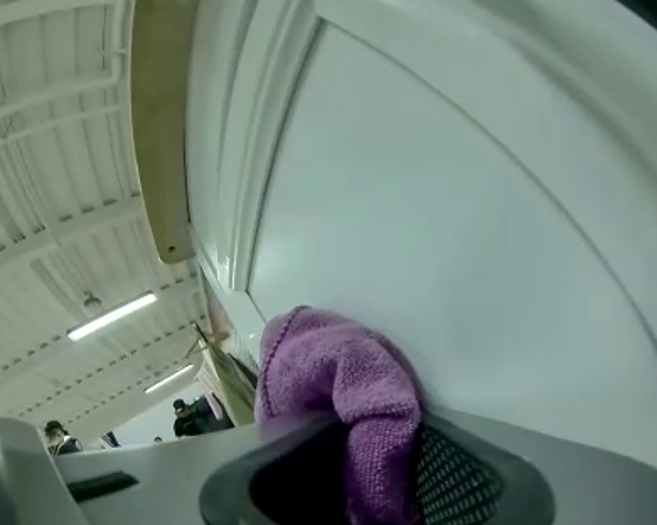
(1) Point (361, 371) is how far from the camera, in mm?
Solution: 91 millimetres.
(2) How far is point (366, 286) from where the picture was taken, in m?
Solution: 0.091 metres.
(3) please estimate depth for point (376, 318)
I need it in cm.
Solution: 9.3 centimetres.
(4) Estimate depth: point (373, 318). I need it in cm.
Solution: 9.4 centimetres.
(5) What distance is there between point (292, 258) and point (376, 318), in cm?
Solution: 5.6 centimetres.
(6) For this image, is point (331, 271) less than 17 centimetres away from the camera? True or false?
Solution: True.
